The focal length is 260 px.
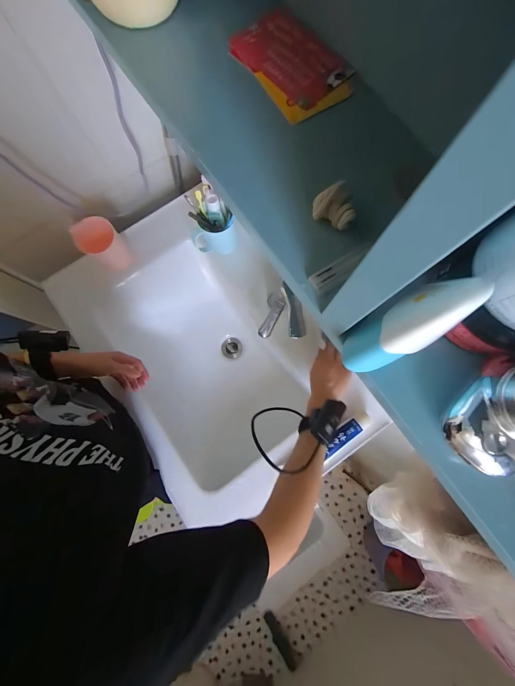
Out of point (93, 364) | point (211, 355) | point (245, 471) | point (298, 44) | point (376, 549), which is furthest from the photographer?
point (376, 549)

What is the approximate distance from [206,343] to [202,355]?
1.42 inches

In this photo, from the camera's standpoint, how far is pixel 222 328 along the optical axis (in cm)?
73.8

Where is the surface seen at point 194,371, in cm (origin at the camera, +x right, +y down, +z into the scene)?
(-17.2, 7.7, 71.6)

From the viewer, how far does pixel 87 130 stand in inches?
20.57

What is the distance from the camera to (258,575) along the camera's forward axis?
286mm

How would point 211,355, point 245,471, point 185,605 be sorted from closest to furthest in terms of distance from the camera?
point 185,605, point 245,471, point 211,355

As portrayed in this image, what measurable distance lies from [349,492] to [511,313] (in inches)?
56.27

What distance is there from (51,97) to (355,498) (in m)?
1.674

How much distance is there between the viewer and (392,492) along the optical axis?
0.293 metres

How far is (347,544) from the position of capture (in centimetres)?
124.3

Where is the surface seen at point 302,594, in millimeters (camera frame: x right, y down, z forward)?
(204, 1145, 1192)

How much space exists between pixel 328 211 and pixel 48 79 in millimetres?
611

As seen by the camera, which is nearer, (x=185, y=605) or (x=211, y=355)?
(x=185, y=605)

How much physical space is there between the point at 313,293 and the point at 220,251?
509 mm

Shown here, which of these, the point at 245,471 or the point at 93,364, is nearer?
the point at 93,364

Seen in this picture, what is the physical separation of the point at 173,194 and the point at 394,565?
1.624 metres

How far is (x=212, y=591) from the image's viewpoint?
24.8 cm

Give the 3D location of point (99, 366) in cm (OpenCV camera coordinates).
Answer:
(-28.6, 4.3, 47.6)

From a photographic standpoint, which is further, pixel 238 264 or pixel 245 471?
pixel 238 264

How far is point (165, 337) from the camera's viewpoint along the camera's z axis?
28.35 inches

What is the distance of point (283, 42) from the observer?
205mm

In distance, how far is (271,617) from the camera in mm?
1161
